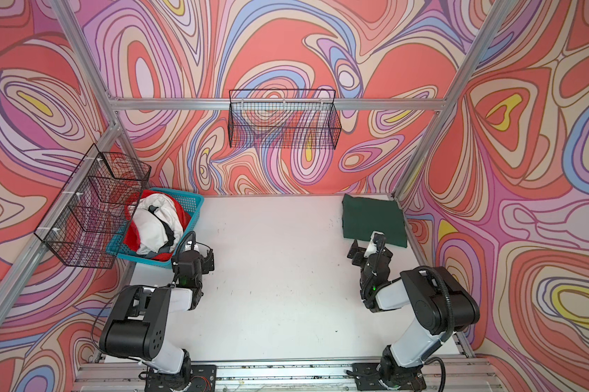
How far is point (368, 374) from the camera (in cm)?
75.0
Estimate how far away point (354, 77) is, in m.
0.899
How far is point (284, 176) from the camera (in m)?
1.223
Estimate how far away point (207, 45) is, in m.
0.819
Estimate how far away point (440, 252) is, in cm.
97.5
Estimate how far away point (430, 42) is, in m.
0.816
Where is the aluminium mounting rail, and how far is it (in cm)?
(287, 391), 73.3 cm
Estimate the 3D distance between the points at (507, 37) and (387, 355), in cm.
94.8
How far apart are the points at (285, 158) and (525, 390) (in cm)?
104.6
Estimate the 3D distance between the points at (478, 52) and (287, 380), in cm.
116.0
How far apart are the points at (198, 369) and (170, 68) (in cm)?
96.3
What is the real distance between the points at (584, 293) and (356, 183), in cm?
82.1
